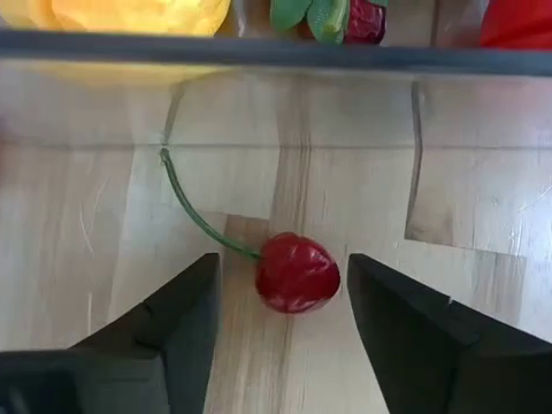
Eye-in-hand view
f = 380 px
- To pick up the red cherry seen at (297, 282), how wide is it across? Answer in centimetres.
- 2.3 cm
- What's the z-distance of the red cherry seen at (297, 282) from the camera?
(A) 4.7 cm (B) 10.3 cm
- B
